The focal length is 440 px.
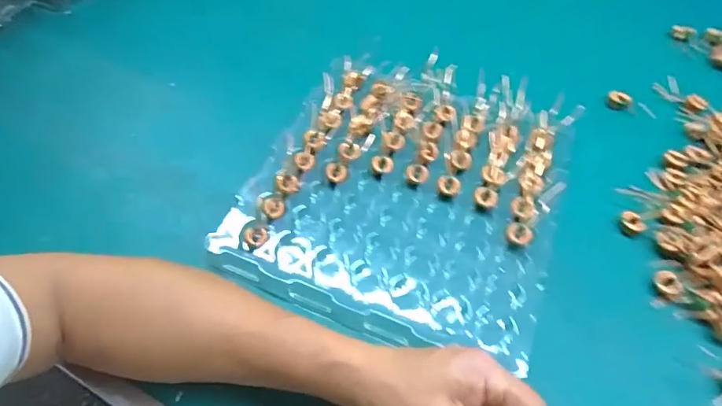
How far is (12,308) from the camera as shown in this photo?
26.4 centimetres

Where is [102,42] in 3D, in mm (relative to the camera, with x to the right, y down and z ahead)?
(-386, -240, 656)

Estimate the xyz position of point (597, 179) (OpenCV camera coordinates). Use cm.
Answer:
(23.8, -2.3, 44.3)

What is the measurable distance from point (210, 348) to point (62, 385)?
2.857ft

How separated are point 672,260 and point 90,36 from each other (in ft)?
2.531

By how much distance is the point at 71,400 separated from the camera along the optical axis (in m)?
0.928

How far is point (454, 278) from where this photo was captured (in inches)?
15.23

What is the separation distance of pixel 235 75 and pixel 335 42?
0.211 metres

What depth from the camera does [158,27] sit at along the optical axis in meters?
0.710

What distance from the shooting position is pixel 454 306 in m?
0.371

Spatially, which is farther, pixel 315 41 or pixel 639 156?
pixel 315 41

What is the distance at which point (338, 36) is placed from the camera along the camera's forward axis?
0.874 m

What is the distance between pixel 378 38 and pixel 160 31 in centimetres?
41.3

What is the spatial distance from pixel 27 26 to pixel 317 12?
0.461 meters

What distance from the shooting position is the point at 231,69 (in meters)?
0.802

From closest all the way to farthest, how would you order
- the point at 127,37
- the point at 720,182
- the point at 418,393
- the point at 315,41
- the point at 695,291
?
the point at 418,393, the point at 695,291, the point at 720,182, the point at 127,37, the point at 315,41

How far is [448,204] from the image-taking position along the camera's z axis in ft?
1.422

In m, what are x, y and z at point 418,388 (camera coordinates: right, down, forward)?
(0.035, 0.114, 0.271)

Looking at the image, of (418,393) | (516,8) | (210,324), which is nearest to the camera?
(418,393)

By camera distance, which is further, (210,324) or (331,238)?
(331,238)

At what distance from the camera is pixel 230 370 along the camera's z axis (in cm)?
30.7

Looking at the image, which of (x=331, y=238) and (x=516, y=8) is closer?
(x=331, y=238)

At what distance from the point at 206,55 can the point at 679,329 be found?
0.759 metres
